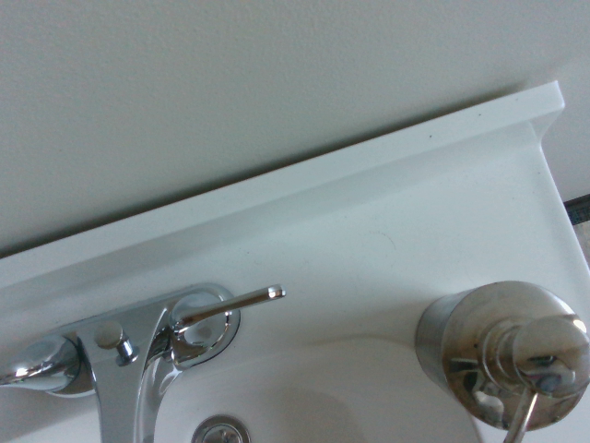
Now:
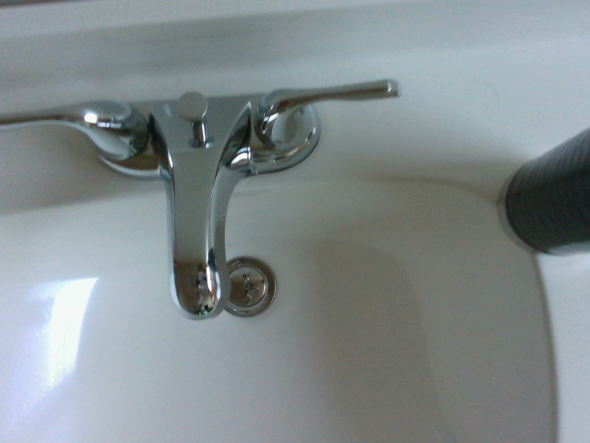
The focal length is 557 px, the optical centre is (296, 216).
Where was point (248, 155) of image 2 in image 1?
[173, 356]
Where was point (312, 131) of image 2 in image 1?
[229, 314]
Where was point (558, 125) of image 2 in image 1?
[454, 259]
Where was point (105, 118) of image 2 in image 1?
[35, 366]
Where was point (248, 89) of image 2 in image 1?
[168, 287]
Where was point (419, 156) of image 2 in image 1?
[336, 314]
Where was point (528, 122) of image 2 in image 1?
[427, 261]
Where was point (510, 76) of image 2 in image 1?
[400, 222]
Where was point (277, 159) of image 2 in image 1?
[204, 349]
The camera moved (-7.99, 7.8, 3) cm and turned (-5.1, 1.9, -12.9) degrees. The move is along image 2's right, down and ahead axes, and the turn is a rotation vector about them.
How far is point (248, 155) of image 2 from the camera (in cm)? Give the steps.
Same point in image 1: (173, 356)
Lens distortion: small
With the camera's turn undone = (173, 356) rotated by (5.1, -1.9, 12.9) degrees = (133, 273)
Parallax in y = 273 - 155 = 118 px
Pixels from centre = 273 - 216 = 57 px
Depth = (focal length · move down - pixels from centre · move ahead) / parallax = (557 · 7.8 - 57 · 3) / 118 = (4344.6 - 171) / 118 = 4173.6 / 118 = 35.4 cm
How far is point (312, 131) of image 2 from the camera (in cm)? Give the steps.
Same point in image 1: (229, 314)
Lens distortion: small
With the camera's turn undone = (229, 314) rotated by (5.1, -1.9, 12.9) degrees = (197, 245)
Parallax in x = 197 - 312 = -115 px
Pixels from centre = 197 - 296 = -99 px
Depth = (focal length · move right - pixels from centre · move ahead) / parallax = (557 · (-7.99) - (-99) · 3) / (-115) = (-4450.43 - (-297)) / (-115) = -4153.43 / (-115) = 36.1 cm
